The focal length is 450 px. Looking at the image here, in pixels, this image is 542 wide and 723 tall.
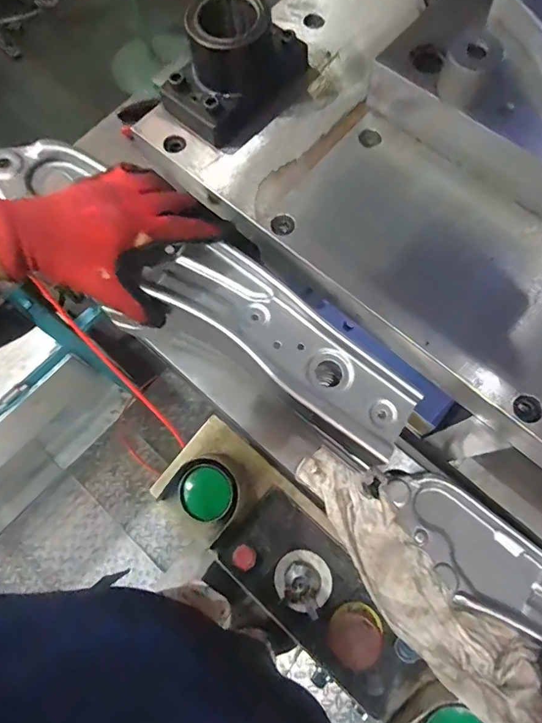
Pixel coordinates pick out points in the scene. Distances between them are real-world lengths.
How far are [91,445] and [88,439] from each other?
0.270ft

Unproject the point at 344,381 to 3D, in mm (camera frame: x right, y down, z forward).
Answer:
(66, 18, 405)

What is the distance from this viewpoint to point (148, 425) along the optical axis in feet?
4.786

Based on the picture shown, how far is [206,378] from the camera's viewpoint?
1.954 feet

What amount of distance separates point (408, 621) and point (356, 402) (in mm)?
270

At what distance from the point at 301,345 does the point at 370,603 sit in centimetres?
34.0

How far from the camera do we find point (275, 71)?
0.419 metres

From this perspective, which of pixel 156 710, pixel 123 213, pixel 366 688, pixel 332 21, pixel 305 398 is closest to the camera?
pixel 156 710

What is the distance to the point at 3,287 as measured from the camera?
33.8cm

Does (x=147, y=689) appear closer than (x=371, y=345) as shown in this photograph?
Yes

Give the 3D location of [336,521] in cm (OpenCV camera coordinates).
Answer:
(7.6, 18.5, 52.4)

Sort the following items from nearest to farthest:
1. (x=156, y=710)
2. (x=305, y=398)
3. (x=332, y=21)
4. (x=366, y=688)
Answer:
(x=156, y=710)
(x=305, y=398)
(x=332, y=21)
(x=366, y=688)

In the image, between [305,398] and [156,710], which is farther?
[305,398]

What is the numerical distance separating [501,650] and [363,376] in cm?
35.1

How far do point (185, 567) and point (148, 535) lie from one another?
172 millimetres

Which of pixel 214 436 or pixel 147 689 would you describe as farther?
pixel 214 436

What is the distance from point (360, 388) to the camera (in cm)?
40.6

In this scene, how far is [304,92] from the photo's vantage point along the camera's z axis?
1.411 feet

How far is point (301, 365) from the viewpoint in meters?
0.406

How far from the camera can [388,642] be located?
0.531 m

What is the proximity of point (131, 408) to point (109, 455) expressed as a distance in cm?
16.2

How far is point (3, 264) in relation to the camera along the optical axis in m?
0.329

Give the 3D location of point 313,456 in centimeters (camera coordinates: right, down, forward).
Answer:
(5.3, 11.7, 55.9)
